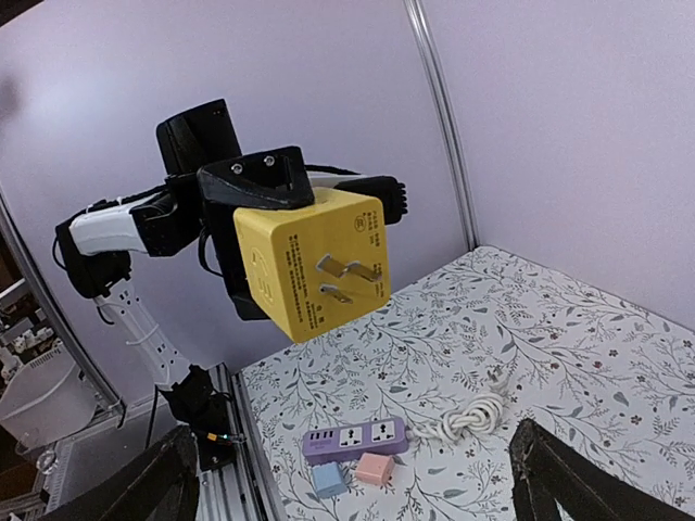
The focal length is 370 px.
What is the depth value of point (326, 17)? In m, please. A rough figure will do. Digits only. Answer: 0.70
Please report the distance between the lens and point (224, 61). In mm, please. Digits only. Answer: 652
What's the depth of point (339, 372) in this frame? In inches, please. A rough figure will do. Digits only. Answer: 27
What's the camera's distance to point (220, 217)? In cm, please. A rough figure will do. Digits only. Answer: 22
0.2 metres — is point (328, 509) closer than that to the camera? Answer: no
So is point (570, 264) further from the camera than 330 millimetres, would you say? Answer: yes
